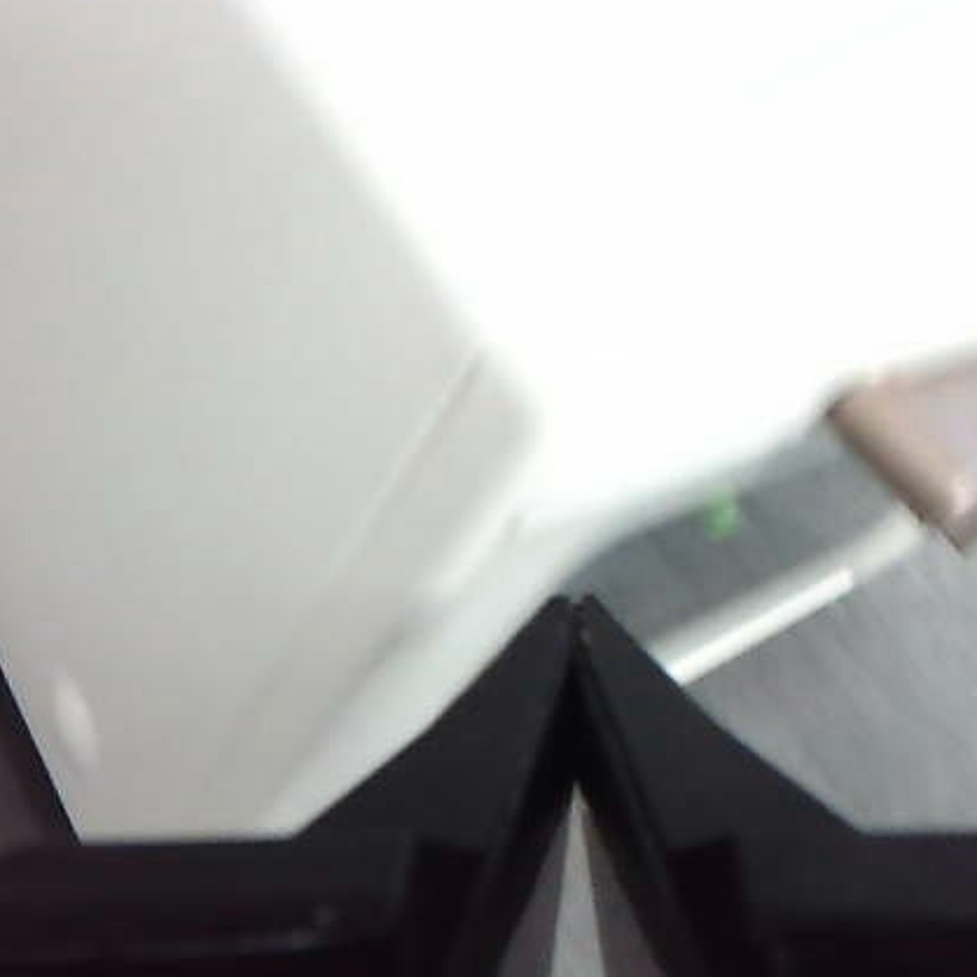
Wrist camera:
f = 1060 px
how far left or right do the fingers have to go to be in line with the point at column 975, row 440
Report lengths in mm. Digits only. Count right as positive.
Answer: 71
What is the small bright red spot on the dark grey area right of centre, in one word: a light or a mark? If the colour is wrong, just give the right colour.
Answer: Green
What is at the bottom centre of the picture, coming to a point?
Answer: It's a pair of dark gripper fingers with their tips together.
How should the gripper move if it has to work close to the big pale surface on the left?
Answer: Move slowly and keep the fingertips from scraping or bumping the surface.
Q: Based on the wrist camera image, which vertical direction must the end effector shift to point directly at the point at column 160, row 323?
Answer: up
